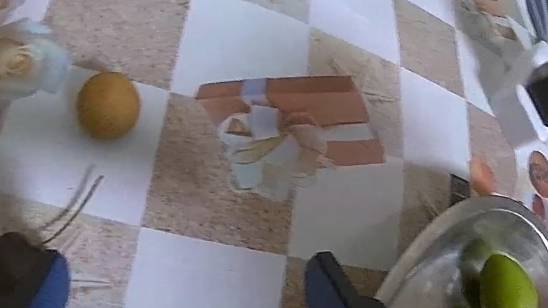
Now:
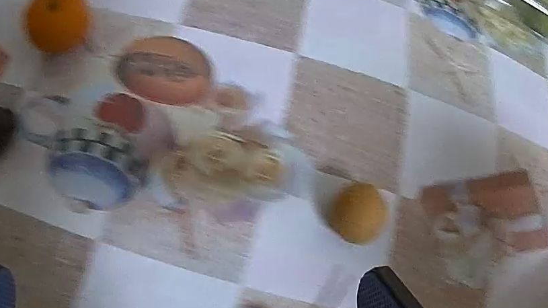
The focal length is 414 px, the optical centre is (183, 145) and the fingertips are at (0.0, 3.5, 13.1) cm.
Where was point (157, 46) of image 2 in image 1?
out of view
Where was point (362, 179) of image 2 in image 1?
[123, 72]
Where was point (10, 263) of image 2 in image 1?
out of view
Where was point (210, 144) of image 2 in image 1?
out of view
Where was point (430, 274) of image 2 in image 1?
[211, 180]
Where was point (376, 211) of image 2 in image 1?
[123, 102]
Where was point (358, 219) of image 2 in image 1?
[98, 110]
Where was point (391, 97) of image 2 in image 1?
out of view
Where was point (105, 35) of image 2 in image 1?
out of view
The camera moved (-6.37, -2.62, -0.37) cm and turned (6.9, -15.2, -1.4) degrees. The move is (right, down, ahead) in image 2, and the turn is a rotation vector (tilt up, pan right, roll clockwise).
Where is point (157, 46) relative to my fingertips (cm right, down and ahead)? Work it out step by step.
Same point in image 1: out of view, so can't triangulate
Depth by eye ≈ 21.8 cm
Right of the camera ≈ -1.4 cm
Down from the camera ≈ -5.4 cm
Offset = (right, down, depth) - fingertips = (-1.4, -5.4, 21.8) - (0.0, 3.5, 13.1) = (-1.4, -8.9, 8.7) cm
If I closed now, would that point be between the fingertips? no
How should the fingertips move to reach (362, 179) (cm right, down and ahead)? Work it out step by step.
Same point in image 1: (123, 72)
Lens distortion: too large to triangulate
Depth by eye ≈ 18.9 cm
Right of the camera ≈ 8.8 cm
Down from the camera ≈ 1.6 cm
Offset = (right, down, depth) - fingertips = (8.8, 1.6, 18.9) - (0.0, 3.5, 13.1) = (8.8, -1.9, 5.8) cm
If I closed now, would that point be between the fingertips? no
